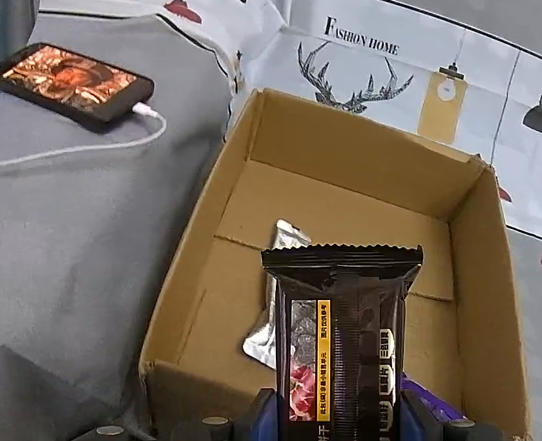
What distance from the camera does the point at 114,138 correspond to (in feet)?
1.23

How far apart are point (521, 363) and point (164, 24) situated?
1.597ft

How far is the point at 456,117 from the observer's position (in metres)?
0.70

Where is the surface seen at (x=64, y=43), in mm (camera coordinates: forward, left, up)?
(450, 219, 188)

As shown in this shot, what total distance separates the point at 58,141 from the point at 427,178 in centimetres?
39.7

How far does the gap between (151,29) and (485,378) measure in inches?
19.08

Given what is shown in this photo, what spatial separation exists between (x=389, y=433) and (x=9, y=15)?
907 millimetres

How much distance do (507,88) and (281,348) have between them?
697 millimetres

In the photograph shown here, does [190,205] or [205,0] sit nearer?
[190,205]

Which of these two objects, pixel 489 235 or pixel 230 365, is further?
pixel 489 235

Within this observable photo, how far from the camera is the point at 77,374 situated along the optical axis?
30.3 cm

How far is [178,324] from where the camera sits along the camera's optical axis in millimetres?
380

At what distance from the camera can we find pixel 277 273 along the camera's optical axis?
0.518 feet

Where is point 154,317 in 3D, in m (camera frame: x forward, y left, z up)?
(0.301, 0.076, -0.060)

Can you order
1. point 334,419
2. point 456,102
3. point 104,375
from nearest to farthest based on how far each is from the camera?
point 334,419, point 104,375, point 456,102

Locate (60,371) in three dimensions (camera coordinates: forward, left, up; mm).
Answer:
(291, 145, -95)

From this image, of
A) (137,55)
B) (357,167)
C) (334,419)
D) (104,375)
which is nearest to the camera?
(334,419)

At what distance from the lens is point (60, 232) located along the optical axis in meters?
0.32

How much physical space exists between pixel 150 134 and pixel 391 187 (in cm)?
30.0

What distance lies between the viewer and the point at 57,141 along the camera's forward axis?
352 millimetres

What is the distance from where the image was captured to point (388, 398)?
0.14 metres

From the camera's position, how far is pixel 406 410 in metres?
0.12
